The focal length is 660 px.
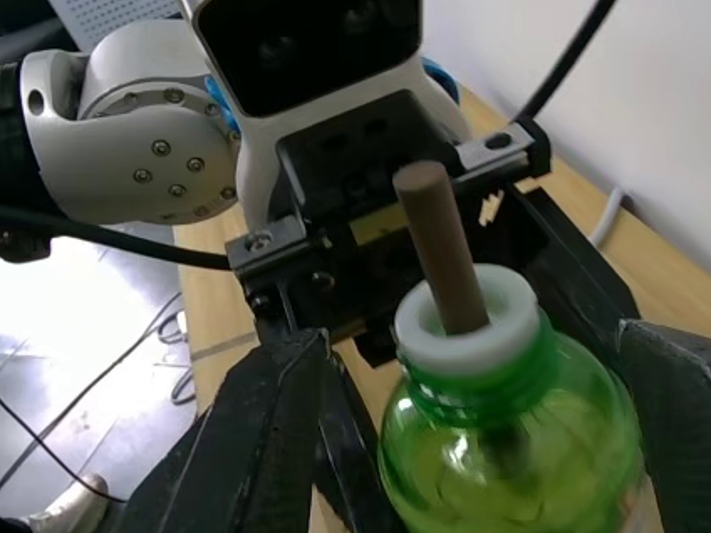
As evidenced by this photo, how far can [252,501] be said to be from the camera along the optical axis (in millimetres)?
65

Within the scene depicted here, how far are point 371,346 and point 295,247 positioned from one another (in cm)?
3.3

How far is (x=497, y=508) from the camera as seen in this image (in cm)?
9.3

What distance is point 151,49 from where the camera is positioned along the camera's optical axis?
213 millimetres

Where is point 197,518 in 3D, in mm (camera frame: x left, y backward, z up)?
(15, -63, -24)

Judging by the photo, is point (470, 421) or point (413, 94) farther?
point (413, 94)

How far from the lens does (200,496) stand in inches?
2.56

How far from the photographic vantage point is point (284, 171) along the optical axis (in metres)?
0.15

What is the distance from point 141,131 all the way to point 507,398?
0.15m

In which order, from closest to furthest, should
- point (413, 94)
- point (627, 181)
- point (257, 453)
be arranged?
point (257, 453) → point (413, 94) → point (627, 181)

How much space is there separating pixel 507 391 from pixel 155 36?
181 mm

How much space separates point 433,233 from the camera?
83mm

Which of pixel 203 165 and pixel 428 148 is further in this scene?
pixel 203 165

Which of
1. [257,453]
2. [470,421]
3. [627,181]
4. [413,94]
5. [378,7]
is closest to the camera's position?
[257,453]

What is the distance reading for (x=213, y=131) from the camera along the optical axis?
20.5 centimetres

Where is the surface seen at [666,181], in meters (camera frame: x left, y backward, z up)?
(-0.193, -0.388, 0.053)

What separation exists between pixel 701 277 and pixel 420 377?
1.006 ft

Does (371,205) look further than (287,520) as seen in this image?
Yes

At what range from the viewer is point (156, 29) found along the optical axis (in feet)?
0.73

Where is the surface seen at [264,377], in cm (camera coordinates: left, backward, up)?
(1.1, -8.4, -1.4)

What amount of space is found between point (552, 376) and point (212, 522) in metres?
0.05

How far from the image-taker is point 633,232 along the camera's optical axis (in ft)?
1.26

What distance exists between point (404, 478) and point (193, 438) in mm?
38
